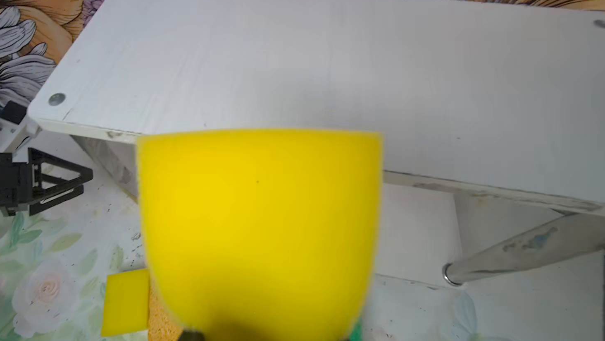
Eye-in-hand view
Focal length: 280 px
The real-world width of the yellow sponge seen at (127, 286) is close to 7 cm.
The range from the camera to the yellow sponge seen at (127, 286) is 46 cm.
